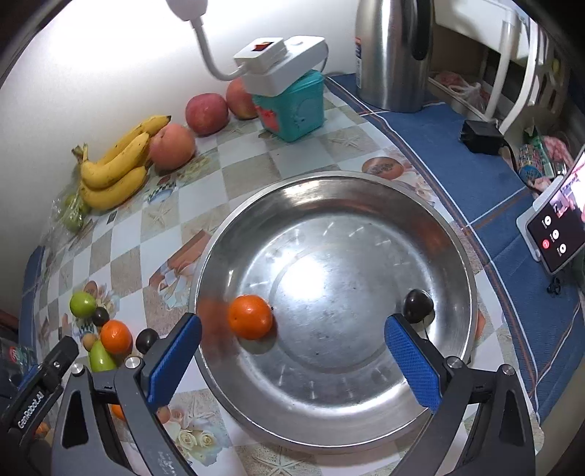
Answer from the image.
Q: How big is the depth gap between the shiny round steel basin near (365, 190) and the dark round plum near (418, 306)?
A: Roughly 0.045 m.
Q: Can you tell how much farther the camera is from the spot at pixel (329, 223) than from the spot at pixel (339, 349)?
A: Roughly 0.045 m.
Q: Tell me which of the spot at pixel (112, 333) and the spot at pixel (179, 104) sits nearer to the lens.
A: The spot at pixel (112, 333).
Q: How far do you reckon the shiny round steel basin near (365, 190) is from the spot at pixel (316, 200)?
A: Roughly 0.048 m.
